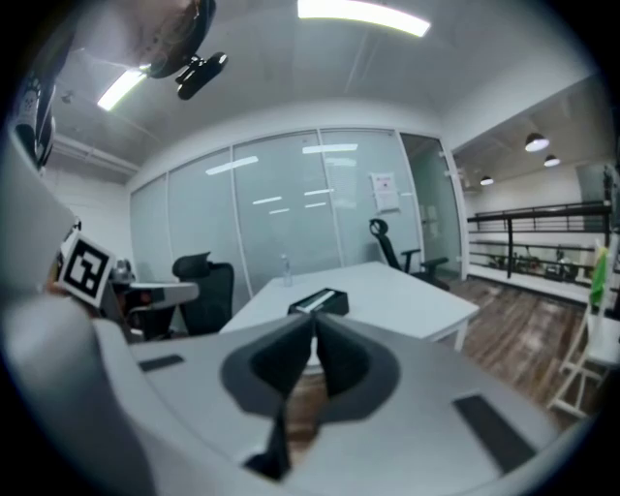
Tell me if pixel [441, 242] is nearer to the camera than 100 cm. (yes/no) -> No.
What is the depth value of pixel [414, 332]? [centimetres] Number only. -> 35.5
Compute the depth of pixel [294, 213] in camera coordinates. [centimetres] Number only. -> 156.6
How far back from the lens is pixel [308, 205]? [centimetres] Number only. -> 156.6
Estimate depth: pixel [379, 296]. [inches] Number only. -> 25.2
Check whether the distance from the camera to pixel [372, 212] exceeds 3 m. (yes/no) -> No.
